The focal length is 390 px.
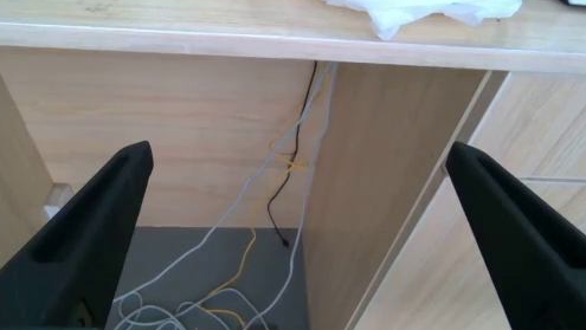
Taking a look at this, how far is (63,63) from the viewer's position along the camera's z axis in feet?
2.807

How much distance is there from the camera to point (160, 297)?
45.00 inches

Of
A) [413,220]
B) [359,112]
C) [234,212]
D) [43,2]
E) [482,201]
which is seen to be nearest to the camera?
[482,201]

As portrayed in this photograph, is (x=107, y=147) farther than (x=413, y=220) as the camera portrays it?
Yes

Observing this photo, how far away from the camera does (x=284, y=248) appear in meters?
1.275

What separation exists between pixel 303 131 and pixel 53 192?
0.732 m

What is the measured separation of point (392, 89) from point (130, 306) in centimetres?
97.0

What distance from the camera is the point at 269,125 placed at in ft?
3.338

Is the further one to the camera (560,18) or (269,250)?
(269,250)

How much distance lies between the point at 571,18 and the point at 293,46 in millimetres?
269

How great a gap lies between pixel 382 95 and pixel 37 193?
928 mm

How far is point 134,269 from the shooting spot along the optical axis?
47.00 inches

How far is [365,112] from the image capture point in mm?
701

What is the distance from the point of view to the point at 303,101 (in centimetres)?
96.7

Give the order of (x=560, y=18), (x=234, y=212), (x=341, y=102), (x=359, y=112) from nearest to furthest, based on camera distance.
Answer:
(x=560, y=18) → (x=359, y=112) → (x=341, y=102) → (x=234, y=212)

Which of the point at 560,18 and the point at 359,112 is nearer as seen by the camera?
the point at 560,18

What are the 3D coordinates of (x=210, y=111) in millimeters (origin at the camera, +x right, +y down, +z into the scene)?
(-207, -132, 973)

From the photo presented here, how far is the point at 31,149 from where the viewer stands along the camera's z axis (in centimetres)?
98.2

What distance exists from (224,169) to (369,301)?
613 millimetres

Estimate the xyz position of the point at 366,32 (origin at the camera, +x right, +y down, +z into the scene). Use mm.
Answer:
(55, -100, 301)

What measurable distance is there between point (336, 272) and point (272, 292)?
0.394 meters

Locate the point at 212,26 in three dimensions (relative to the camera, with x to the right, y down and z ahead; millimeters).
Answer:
(-61, -105, 296)

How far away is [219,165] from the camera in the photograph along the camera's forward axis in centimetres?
110.9
